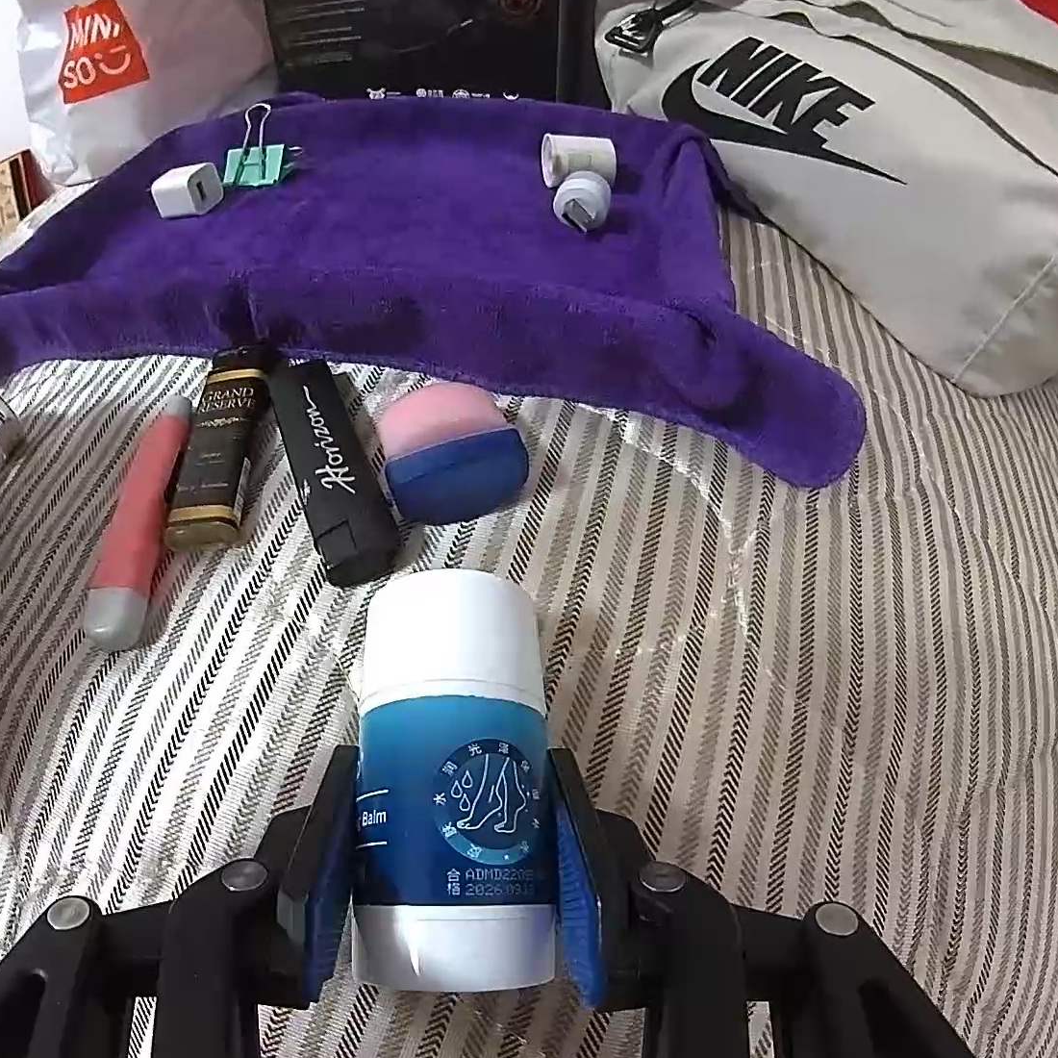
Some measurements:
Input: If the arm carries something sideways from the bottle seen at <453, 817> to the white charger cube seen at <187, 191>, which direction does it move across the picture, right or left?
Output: Left
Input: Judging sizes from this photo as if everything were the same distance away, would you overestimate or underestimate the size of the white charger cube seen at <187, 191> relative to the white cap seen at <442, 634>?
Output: Underestimate
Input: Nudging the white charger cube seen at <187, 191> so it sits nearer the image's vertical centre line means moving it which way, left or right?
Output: Right
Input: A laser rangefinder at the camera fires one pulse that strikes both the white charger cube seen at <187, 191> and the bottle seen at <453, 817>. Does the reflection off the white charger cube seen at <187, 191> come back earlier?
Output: No
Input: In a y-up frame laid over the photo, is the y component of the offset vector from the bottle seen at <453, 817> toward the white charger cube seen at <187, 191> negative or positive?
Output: Positive
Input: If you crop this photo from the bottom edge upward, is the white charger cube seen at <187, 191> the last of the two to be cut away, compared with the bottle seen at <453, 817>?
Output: Yes
